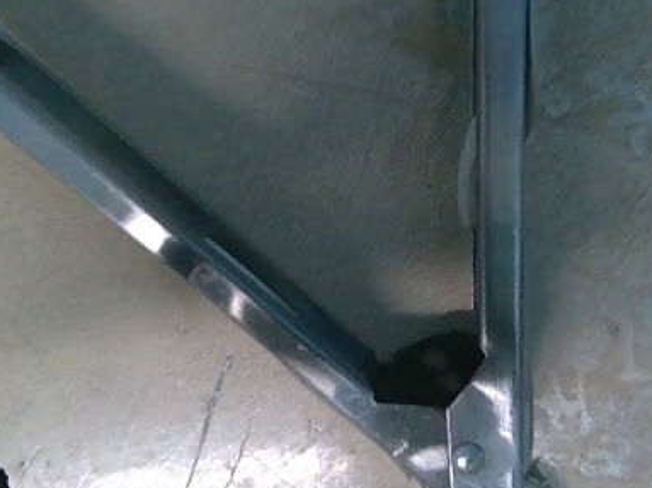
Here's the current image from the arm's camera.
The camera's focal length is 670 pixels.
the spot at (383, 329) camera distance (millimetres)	134
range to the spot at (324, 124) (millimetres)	128
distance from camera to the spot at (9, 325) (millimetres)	136
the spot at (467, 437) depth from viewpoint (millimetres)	117
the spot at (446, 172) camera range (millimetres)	128
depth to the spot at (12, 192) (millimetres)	132
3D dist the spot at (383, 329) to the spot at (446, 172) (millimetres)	33
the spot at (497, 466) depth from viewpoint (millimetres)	118
